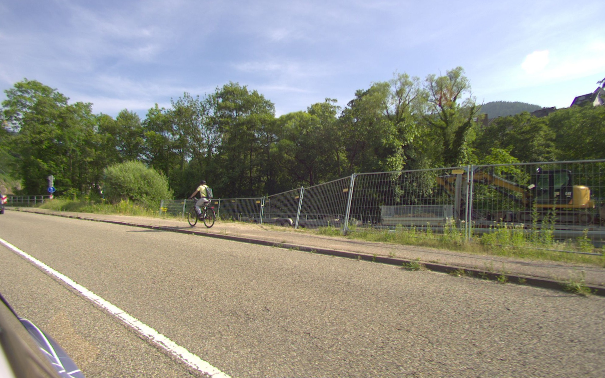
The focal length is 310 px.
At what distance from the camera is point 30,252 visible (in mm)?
8140

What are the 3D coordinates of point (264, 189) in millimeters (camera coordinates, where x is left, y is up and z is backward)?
(3593, -194, -33547)

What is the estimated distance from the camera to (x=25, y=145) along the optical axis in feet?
128

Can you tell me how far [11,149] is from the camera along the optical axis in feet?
132

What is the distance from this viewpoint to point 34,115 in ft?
128

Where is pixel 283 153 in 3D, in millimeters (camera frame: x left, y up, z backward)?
(1329, 3100, -29422)

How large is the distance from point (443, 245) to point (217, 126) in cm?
2767

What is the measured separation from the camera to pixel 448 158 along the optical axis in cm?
2543

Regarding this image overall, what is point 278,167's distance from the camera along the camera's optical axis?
104 ft

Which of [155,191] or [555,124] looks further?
[555,124]

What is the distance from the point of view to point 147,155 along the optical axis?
43707 millimetres

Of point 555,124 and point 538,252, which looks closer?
point 538,252

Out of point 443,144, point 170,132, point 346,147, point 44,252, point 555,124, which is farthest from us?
point 555,124

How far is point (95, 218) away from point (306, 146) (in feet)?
55.0

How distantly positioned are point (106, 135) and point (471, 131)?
1521 inches

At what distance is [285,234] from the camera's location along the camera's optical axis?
967 centimetres

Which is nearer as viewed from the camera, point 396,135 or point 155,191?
point 396,135

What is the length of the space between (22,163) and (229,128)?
31255 mm

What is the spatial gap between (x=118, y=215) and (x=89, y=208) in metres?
4.44

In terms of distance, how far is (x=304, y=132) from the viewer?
98.0ft

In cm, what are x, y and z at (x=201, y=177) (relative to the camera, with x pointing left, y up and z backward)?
(937, 102, -3064)

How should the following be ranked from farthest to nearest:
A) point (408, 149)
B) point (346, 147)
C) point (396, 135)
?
1. point (346, 147)
2. point (408, 149)
3. point (396, 135)

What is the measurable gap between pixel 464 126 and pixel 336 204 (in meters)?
11.2
